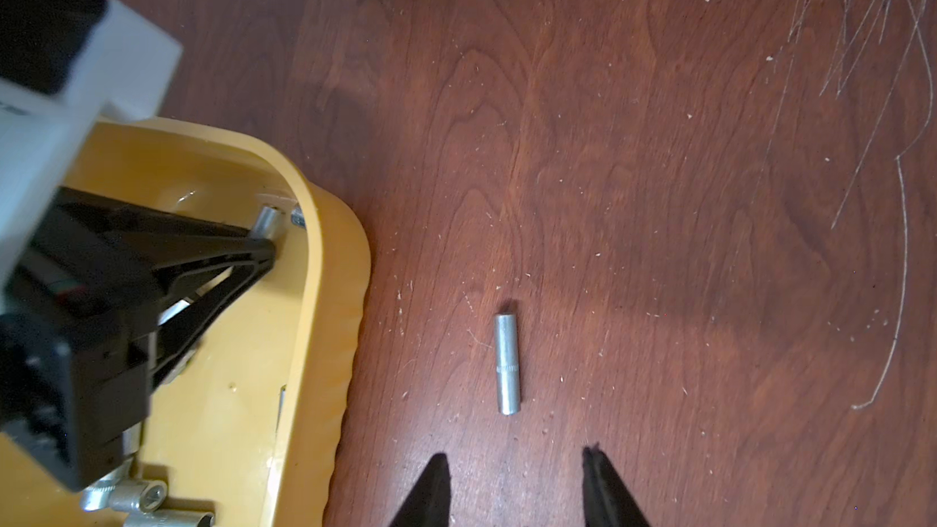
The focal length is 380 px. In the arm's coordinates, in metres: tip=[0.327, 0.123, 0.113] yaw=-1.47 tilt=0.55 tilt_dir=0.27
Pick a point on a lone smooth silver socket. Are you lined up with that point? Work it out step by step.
Lone smooth silver socket: pixel (507, 365)
Spot straight below the gripper: (548, 383)
Offset right in the image ≈ -0.019 m
Offset up in the image ≈ 0.010 m
Image right, in the arm's axes = (cos(yaw), sin(yaw)) = (cos(-1.47), sin(-1.47)) = (0.101, -0.995)
Image up, in the arm's axes = (-sin(yaw), cos(yaw)) = (0.995, 0.101)
Move = offset right × image right + offset up × image up = -0.019 × (0.101, -0.995) + 0.010 × (0.995, 0.101) = (0.008, 0.020) m
Target = tip + move = (0.327, 0.123) + (0.008, 0.020) = (0.335, 0.143) m
Length of the move = √(0.008² + 0.020²) = 0.022 m
Lined up (within 0.02 m)? 0.022 ≥ 0.02, so no
